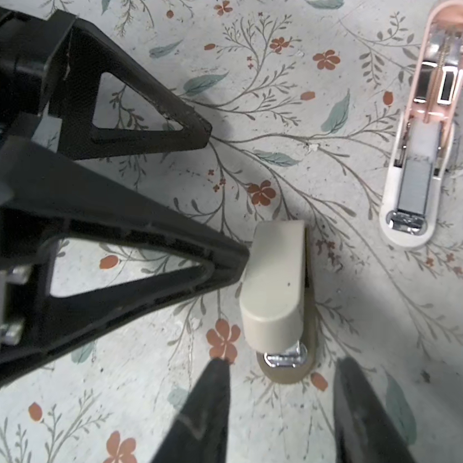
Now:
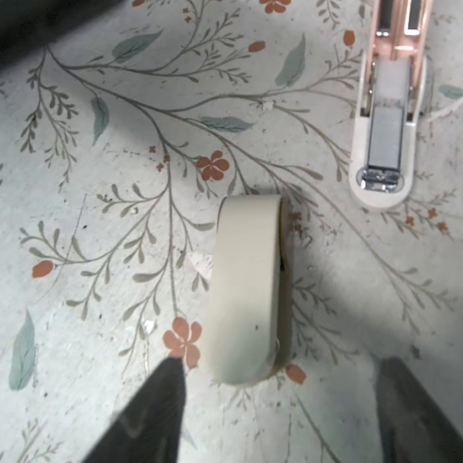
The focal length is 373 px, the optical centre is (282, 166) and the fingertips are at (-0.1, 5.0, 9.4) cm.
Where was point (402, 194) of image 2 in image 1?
[424, 237]
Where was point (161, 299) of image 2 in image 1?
[208, 301]
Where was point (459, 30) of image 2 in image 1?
out of view
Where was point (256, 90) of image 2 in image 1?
[304, 132]
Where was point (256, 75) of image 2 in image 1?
[305, 120]
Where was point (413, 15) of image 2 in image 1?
[446, 88]
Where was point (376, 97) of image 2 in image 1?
[409, 152]
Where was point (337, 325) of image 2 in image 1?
[359, 344]
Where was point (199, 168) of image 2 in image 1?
[249, 193]
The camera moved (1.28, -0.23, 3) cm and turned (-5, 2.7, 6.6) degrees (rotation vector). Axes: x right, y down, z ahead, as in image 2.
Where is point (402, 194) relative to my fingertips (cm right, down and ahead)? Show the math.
Same point in image 1: (424, 237)
Lens distortion: small
Without the rotation = (424, 237) rotated by (5, -2.7, -6.6) degrees = (408, 188)
Parallax in x = 408 − 402 = 6 px, too small to triangulate
Depth by eye ≈ 15.5 cm
Right of the camera = (x − centre x) × depth ÷ focal length = (402 − 282) × 15.5 ÷ 373 = 5.0 cm
Down from the camera = (y − centre y) × depth ÷ focal length = (194 − 166) × 15.5 ÷ 373 = 1.2 cm
From the fingertips = (right, down, depth) − fingertips = (5.0, 1.2, 15.5) − (-0.1, 5.0, 9.4) = (5.1, -3.8, 6.1) cm
Would the fingertips close on that exact spot? no
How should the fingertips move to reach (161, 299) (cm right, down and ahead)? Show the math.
Same point in image 1: (208, 301)
Lens distortion: small
Without the rotation = (208, 301) rotated by (5, -2.7, -6.6) degrees = (206, 275)
Parallax in x = 206 − 161 = 45 px
Pixels from centre = 206 − 282 = -76 px
Depth = (focal length × move right − pixels from centre × move ahead) ÷ parallax = (373 × 1.28 − (-76) × 3) ÷ 45 = (477.44 − (-228)) ÷ 45 = 705.44 ÷ 45 = 15.7 cm
Right of the camera ≈ -5.1 cm
Down from the camera ≈ 5.3 cm
From the fingertips = (right, down, depth) − fingertips = (-5.1, 5.3, 15.7) − (-0.1, 5.0, 9.4) = (-5.0, 0.3, 6.3) cm
Would the fingertips close on that exact spot? no
